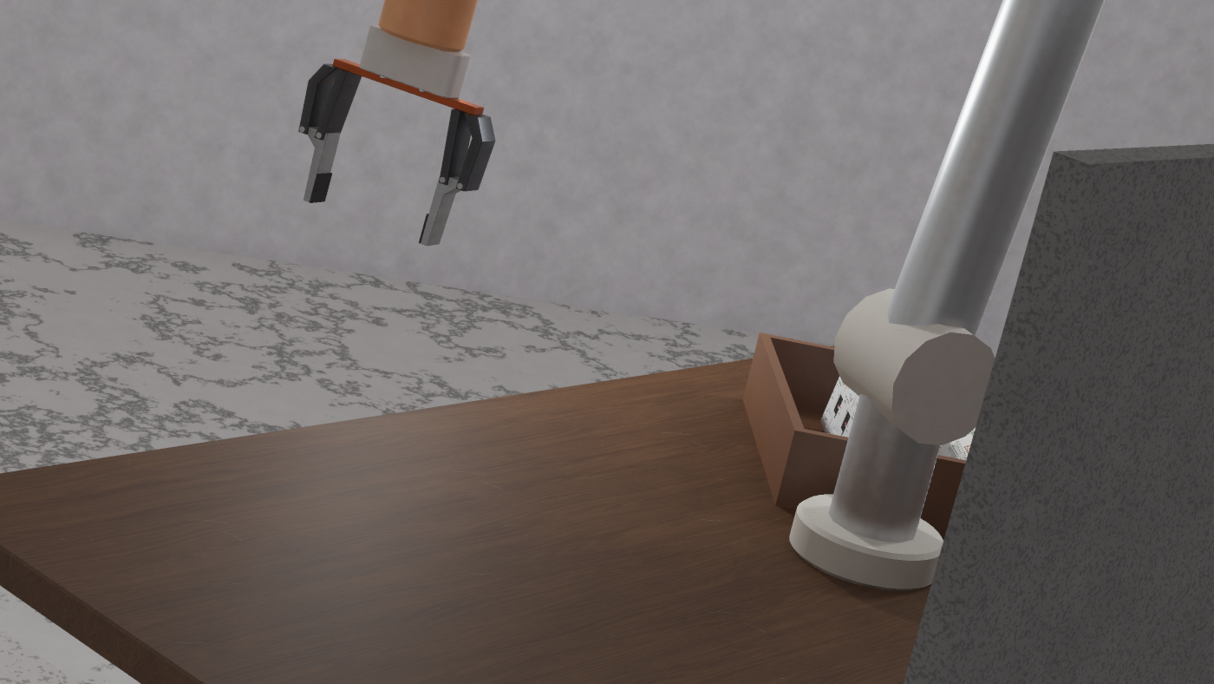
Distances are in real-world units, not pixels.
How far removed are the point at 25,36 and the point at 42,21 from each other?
0.162ft

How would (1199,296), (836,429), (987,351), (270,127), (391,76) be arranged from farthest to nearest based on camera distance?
(270,127), (836,429), (987,351), (391,76), (1199,296)

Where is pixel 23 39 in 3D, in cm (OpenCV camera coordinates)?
(-129.5, -67.1, 521.5)

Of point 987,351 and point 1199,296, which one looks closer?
point 1199,296

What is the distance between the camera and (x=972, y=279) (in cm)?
197.5

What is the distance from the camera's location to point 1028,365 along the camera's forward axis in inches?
45.05

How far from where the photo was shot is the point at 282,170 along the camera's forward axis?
5.44 m

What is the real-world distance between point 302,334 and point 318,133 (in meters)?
3.27

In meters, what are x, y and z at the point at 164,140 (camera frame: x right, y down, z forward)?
(-1.010, -0.460, 5.355)

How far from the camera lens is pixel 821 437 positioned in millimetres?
2150

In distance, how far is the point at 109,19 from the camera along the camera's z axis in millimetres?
5240

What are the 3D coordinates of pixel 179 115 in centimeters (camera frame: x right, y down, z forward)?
(-97.2, -51.4, 534.4)

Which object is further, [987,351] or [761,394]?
[761,394]

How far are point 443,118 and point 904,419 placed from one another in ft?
11.81

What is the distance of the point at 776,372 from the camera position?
2.31m

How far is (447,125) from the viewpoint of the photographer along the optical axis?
5.48 metres

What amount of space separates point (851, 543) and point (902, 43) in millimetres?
3776

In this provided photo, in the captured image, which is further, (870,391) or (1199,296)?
(870,391)

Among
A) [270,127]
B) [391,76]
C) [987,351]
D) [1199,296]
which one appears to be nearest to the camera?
[1199,296]

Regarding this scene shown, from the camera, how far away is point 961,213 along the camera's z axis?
1.96 meters

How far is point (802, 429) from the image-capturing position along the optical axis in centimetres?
215.6

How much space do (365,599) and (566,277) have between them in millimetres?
3915

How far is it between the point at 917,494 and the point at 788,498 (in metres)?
0.17
